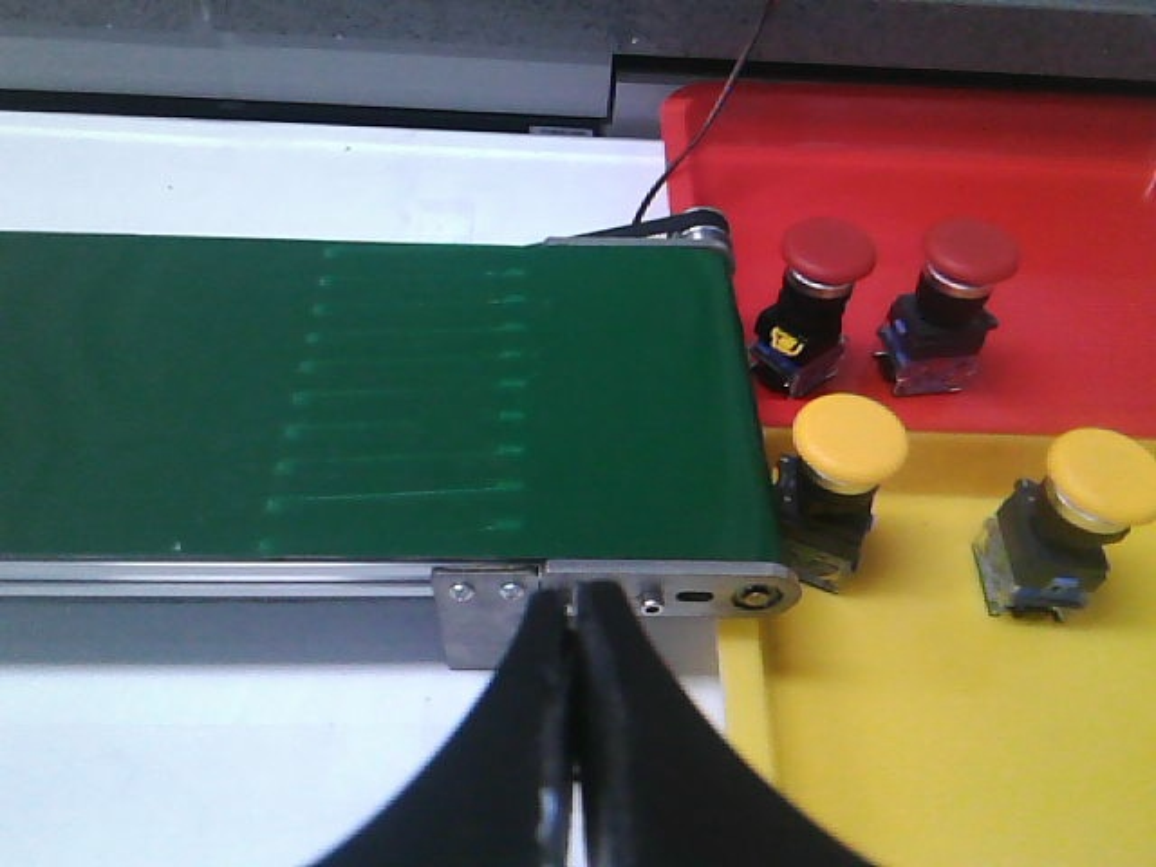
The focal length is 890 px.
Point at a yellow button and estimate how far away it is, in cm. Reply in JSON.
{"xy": [849, 438], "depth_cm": 29.6}
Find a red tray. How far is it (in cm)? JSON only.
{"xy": [1057, 167], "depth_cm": 52.9}
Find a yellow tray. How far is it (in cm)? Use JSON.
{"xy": [945, 732], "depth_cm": 31.1}
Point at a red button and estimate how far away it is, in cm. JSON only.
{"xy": [828, 251], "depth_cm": 35.5}
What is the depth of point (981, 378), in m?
0.420
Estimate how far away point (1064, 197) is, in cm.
51.6
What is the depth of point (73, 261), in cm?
34.9
